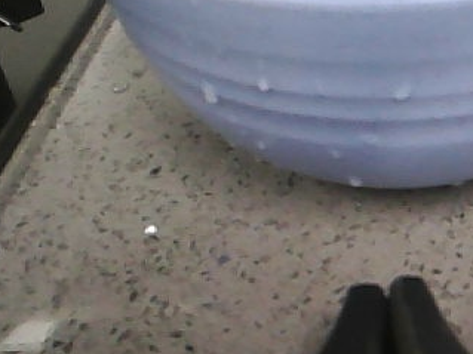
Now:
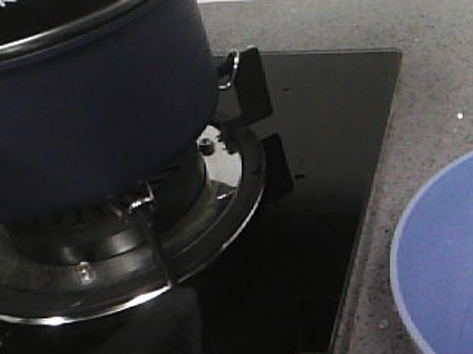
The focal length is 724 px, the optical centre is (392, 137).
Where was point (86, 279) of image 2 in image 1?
out of view
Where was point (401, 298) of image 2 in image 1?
out of view
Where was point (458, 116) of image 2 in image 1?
out of view
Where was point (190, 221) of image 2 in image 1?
out of view
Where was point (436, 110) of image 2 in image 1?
out of view
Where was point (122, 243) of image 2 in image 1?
out of view
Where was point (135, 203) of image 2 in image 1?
out of view
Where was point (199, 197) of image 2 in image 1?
out of view
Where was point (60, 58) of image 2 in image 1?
out of view
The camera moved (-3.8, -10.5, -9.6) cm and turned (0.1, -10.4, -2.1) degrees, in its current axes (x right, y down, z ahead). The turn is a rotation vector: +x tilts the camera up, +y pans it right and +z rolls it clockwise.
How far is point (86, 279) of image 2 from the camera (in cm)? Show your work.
Match in image 1: out of view, so can't triangulate
Depth ≈ 36.4 cm
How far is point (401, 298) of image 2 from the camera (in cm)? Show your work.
Match in image 1: out of view, so can't triangulate
Depth ≈ 25.4 cm
